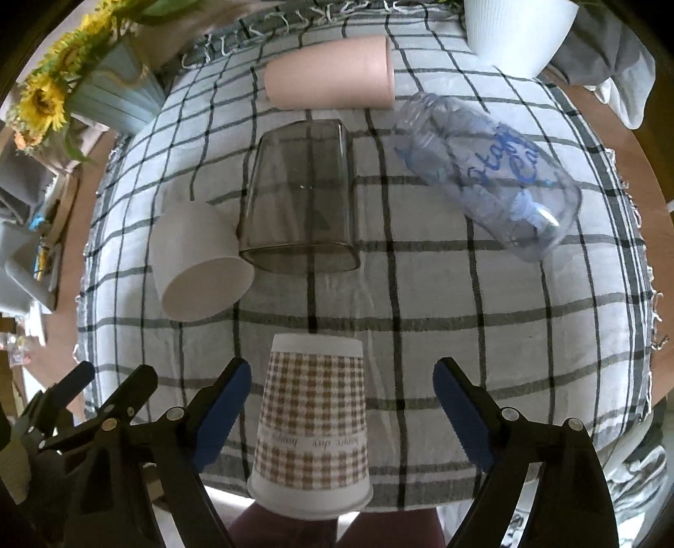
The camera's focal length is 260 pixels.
Let me know the depth of the white cup located at (197,261). I need it in meters.
0.128 metres.
camera to the brown-checked paper cup located at (313,426) distance pls
I need it in meters.
0.108 metres.
Along the viewing direction, how far away is the spot at (519,206) in meters?
0.109 metres.
Depth order question: does the checked cloth located at (421,295) come after the spot at (341,159) going away from the camera?
Yes.
How far into the scene is the pink cup located at (332,73), counting from the camera in meters?
0.152 metres.
